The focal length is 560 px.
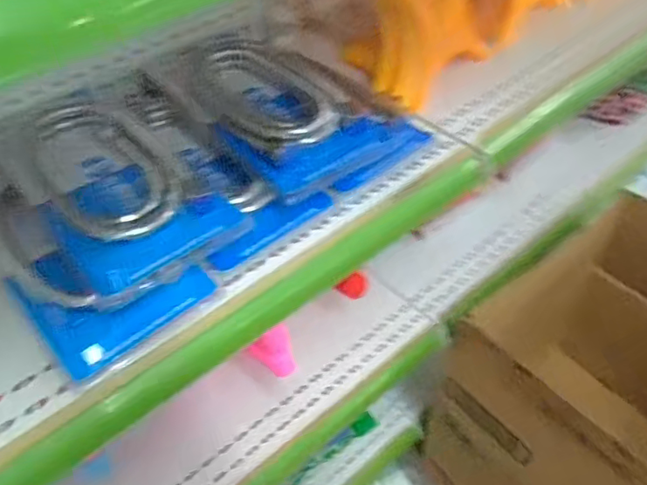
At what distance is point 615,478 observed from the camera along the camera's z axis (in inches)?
27.50

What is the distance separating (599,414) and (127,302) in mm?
577

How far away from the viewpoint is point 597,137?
48.80 inches

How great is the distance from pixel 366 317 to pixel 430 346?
105mm

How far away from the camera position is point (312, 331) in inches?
33.02

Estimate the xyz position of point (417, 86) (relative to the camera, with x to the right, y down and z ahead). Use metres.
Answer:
(0.110, -0.182, 0.665)

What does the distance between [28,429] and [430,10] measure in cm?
58.4

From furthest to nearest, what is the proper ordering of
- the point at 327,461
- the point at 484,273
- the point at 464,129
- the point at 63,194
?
the point at 327,461 → the point at 484,273 → the point at 464,129 → the point at 63,194

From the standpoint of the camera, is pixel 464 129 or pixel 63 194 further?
pixel 464 129

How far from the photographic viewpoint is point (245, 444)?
2.396 ft

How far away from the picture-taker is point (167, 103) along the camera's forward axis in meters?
0.615

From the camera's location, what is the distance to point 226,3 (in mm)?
740

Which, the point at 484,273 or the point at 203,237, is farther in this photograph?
the point at 484,273

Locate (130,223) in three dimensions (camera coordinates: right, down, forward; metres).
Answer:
(-0.157, -0.015, 0.454)

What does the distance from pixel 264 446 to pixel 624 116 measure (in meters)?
1.035

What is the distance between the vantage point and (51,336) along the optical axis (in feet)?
1.378

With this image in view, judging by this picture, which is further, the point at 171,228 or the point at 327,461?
the point at 327,461

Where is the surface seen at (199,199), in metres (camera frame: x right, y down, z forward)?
(-0.105, -0.037, 0.475)

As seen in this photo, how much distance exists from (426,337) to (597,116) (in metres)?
0.705

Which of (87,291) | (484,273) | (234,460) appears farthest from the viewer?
(484,273)

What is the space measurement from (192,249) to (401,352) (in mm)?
451

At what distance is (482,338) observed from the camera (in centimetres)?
78.5

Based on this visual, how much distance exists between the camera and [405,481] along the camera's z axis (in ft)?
4.766
